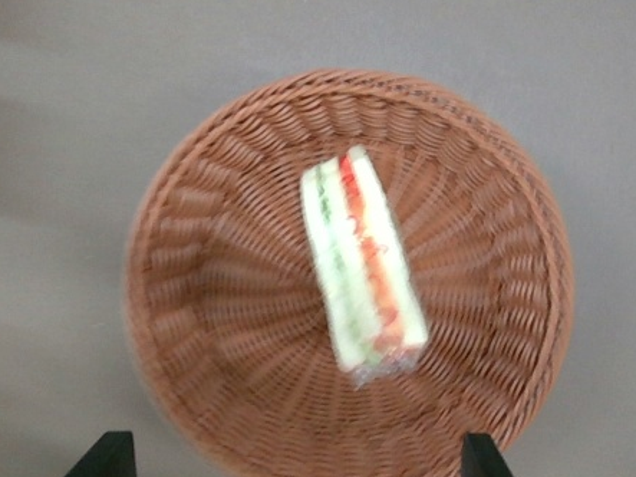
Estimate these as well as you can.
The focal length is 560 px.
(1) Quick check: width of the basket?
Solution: Around 28.7cm.
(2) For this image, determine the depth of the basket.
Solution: Around 40.6cm.
